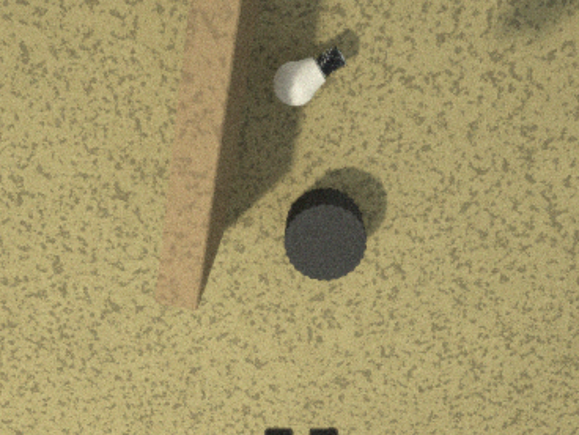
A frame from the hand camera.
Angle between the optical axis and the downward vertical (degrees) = 20
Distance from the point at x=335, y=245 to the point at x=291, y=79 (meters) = 0.078
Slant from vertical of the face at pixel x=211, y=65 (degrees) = 90
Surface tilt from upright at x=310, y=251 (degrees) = 90
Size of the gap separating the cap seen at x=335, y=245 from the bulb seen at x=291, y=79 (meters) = 0.043
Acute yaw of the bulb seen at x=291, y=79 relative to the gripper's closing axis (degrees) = 30
